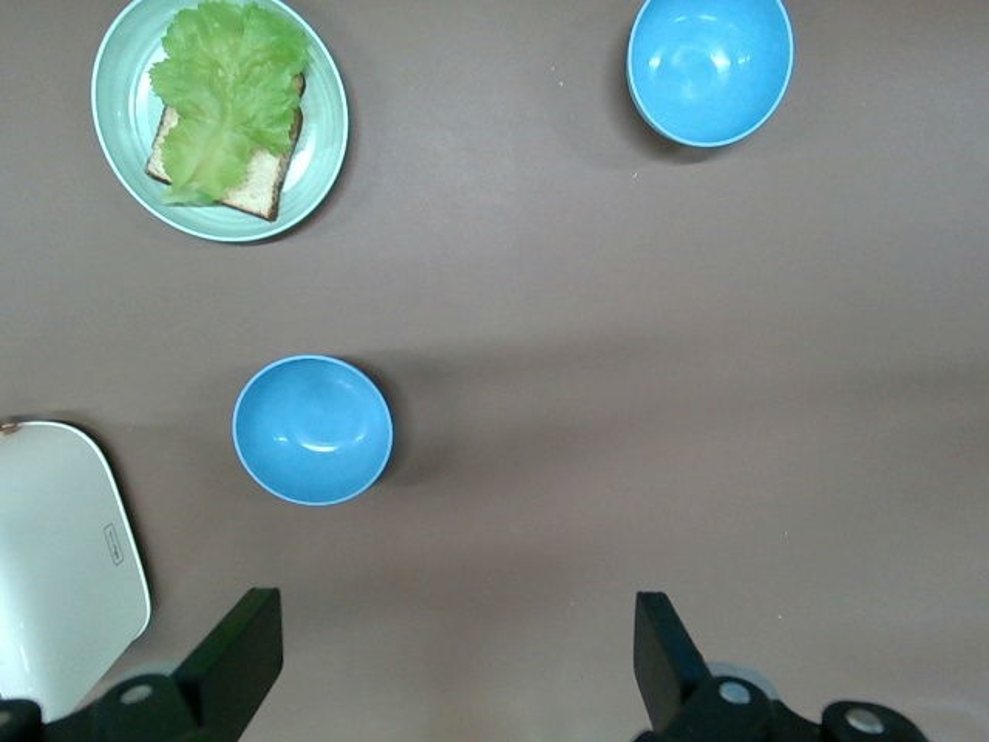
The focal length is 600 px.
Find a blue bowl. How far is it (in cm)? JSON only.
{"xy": [708, 70], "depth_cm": 50.7}
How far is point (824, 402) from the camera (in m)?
0.590
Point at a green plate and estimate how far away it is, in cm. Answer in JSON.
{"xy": [129, 107], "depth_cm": 48.1}
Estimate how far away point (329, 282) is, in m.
0.531
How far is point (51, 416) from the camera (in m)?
0.539
